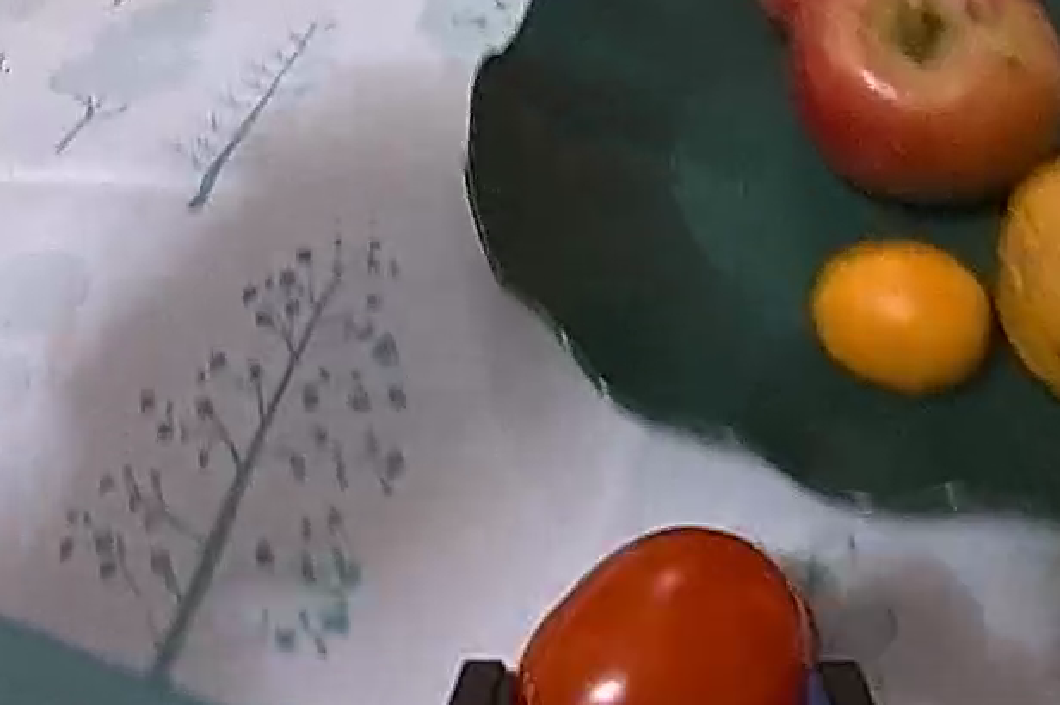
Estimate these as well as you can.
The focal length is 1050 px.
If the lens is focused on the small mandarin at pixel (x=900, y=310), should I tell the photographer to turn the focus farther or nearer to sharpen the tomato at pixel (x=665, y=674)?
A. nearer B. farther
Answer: A
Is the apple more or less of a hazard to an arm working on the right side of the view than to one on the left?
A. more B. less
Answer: A
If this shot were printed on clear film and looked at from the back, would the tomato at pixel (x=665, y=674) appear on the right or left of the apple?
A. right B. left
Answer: A
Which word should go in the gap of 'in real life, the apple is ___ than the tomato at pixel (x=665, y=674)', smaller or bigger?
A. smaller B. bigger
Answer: B
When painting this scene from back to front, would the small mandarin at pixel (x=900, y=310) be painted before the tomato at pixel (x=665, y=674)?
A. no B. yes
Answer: B
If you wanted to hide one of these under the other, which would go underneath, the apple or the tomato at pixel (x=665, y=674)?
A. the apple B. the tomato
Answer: B
